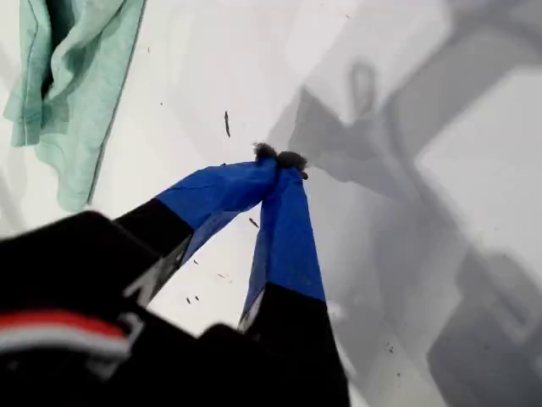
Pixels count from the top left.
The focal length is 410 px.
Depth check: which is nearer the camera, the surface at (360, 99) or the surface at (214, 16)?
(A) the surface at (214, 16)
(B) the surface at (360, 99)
B
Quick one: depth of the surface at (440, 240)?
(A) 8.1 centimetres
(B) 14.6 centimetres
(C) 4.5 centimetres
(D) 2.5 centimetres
B
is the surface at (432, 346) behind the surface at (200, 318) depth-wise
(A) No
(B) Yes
A
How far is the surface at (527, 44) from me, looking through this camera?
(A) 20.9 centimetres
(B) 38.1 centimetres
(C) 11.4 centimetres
C
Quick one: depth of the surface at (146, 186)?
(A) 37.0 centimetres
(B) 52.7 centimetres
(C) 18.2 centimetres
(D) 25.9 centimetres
D
